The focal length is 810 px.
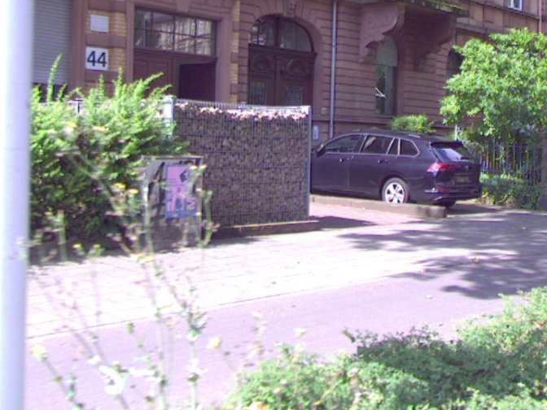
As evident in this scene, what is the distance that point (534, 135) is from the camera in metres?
16.9

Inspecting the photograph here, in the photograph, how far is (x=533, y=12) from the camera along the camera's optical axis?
88.2 feet

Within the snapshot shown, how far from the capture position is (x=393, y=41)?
2186cm

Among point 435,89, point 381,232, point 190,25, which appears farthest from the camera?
point 435,89

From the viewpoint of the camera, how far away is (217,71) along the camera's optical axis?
58.1 feet

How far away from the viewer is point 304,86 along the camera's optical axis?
2010cm

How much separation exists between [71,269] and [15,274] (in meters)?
0.55

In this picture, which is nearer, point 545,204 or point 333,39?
point 545,204

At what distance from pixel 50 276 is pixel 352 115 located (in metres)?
13.9

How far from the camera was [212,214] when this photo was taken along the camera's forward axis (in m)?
10.5

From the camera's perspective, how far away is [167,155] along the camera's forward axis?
9408 millimetres

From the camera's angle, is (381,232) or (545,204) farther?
(545,204)

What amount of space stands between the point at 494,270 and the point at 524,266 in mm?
594

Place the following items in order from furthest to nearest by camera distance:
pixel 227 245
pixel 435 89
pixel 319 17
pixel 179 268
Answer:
pixel 435 89 → pixel 319 17 → pixel 227 245 → pixel 179 268

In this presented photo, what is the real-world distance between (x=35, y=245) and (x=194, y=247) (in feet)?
6.08

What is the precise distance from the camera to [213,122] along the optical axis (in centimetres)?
1037

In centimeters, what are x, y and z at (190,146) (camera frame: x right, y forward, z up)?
(-103, 1018, 71)

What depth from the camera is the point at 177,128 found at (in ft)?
32.8

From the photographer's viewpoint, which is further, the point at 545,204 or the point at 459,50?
the point at 459,50

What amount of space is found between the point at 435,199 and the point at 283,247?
18.3ft

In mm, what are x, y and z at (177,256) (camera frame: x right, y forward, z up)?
(-1047, 8936, -532)

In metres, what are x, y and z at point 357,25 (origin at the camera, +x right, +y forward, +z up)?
(2.17, 20.40, 4.43)

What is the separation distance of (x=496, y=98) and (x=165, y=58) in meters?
7.59
